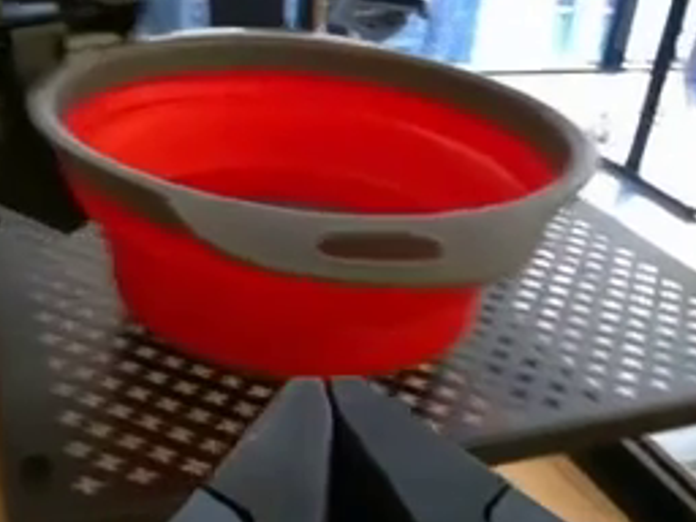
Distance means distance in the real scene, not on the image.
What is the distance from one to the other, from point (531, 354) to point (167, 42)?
0.200 metres

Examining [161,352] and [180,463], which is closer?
[180,463]

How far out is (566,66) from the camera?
4322 millimetres

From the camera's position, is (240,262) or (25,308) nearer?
(240,262)

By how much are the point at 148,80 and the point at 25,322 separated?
0.121m

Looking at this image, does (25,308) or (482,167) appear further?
(482,167)

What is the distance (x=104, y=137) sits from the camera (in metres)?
0.347

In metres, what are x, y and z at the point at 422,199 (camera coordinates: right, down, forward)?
(0.030, -0.026, 0.379)

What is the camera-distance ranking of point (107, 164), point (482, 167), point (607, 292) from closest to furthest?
point (107, 164) → point (482, 167) → point (607, 292)

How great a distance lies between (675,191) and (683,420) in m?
3.213

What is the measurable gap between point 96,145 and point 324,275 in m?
0.141

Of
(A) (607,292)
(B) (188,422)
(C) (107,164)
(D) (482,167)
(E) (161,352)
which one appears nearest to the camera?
(C) (107,164)

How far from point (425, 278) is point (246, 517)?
190 millimetres

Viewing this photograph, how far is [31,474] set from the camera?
0.814ft

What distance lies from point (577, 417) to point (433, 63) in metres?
0.163

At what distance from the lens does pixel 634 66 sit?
4.413 m

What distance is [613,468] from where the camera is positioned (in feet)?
1.641

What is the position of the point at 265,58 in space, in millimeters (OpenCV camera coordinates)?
(-39, -92, 401)

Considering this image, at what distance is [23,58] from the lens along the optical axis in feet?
1.053

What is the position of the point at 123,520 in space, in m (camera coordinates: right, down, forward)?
(-0.063, 0.072, 0.241)

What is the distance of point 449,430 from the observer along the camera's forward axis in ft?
0.966

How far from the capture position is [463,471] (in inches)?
3.13

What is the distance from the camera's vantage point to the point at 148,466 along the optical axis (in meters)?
0.259
